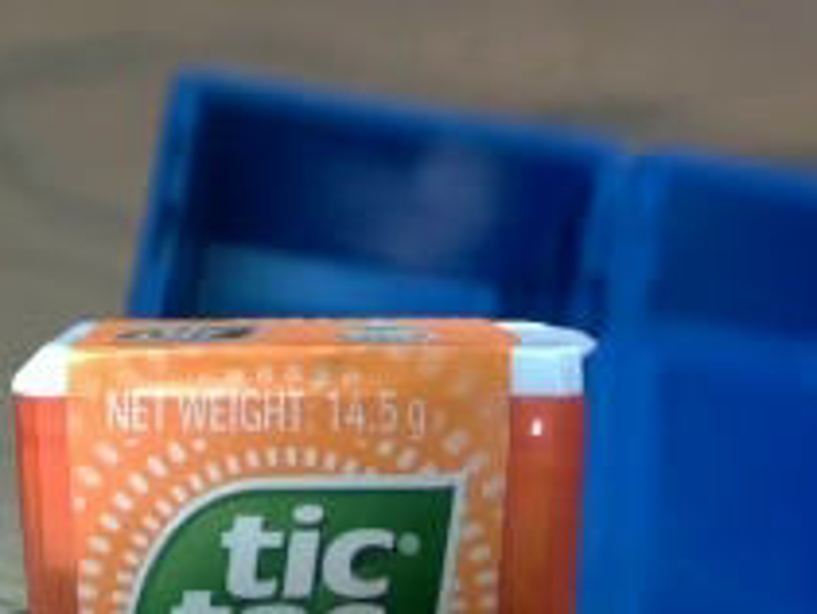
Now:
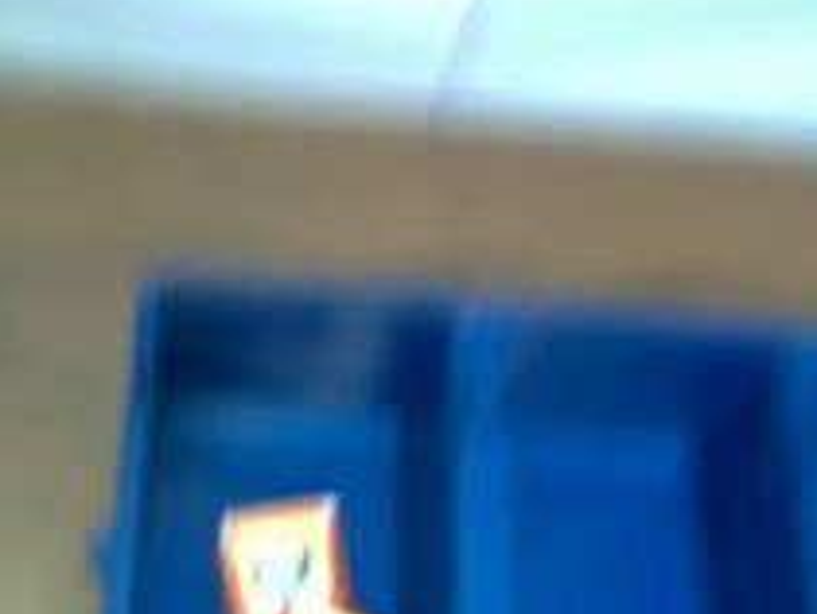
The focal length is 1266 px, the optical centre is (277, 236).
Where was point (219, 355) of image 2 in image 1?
[277, 190]
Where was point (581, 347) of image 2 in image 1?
[769, 221]
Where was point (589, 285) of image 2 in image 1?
[763, 140]
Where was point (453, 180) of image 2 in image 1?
out of view
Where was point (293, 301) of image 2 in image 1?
[382, 124]
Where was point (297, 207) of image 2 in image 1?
[395, 10]
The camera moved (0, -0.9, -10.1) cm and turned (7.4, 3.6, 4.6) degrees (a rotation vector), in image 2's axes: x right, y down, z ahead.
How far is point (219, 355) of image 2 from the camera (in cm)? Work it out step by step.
Same point in image 1: (277, 190)
Lens distortion: small
Without the rotation = (277, 190) rotated by (-7.4, -3.6, -4.6) degrees = (200, 357)
Shift in x = 200 - 219 = -19 px
Pixels from centre = 200 - 277 = -77 px
Depth = (focal length * move right - pixels from centre * move ahead) / shift = (1266 * 0 - (-77) * (-10.1)) / (-19) = (0 - 777.7) / (-19) = -777.7 / (-19) = 40.9 cm
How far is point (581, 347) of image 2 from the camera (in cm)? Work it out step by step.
Same point in image 1: (769, 221)
Lens distortion: small
Without the rotation = (769, 221) rotated by (-7.4, -3.6, -4.6) degrees = (685, 348)
Shift in x = 685 - 581 = 104 px
Pixels from centre = 685 - 277 = 408 px
Depth = (focal length * move right - pixels from centre * move ahead) / shift = (1266 * 0 - 408 * (-10.1)) / 104 = (0 - (-4120.8)) / 104 = 4120.8 / 104 = 39.6 cm
